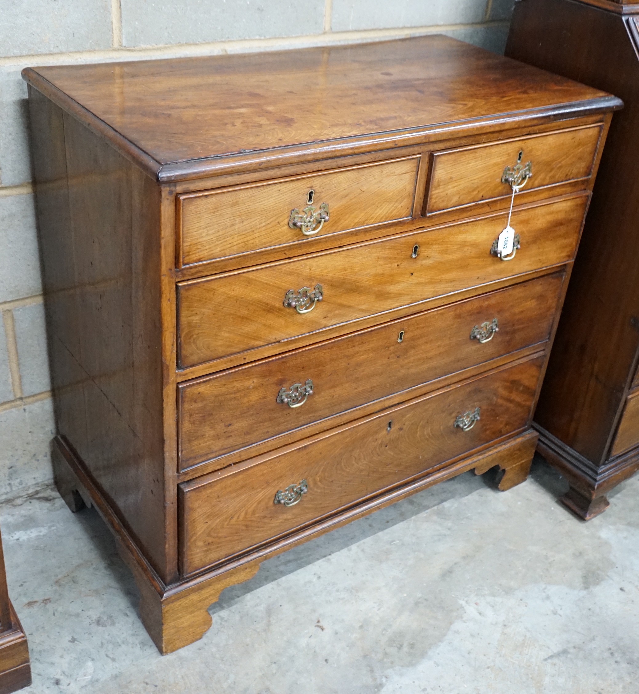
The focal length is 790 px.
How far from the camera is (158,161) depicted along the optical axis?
1.25m

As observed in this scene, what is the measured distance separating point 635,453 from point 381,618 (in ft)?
3.06

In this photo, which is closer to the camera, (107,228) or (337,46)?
(107,228)

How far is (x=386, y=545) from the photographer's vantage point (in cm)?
212

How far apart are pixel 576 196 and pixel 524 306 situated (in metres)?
0.29

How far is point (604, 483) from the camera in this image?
2223mm

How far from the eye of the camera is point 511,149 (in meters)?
1.69

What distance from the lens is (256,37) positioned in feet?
6.39

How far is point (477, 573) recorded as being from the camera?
2.05 m

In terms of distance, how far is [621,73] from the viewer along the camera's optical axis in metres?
1.86

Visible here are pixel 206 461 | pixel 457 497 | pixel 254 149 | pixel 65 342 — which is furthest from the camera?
pixel 457 497

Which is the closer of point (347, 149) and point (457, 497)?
point (347, 149)

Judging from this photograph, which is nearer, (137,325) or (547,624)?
(137,325)

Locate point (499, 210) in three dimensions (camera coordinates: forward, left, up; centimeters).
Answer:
(176, -40, 31)

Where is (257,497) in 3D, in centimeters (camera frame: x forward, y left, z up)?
(173, 14, -33)

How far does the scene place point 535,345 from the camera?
6.91ft

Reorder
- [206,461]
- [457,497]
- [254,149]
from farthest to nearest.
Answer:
[457,497] → [206,461] → [254,149]

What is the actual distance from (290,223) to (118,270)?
342 millimetres

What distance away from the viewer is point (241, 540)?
1.76m

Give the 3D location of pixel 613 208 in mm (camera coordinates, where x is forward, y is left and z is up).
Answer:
(1979, -737, 346)

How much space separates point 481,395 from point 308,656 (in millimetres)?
782

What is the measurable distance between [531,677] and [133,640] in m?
0.91

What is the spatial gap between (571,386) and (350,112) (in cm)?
112
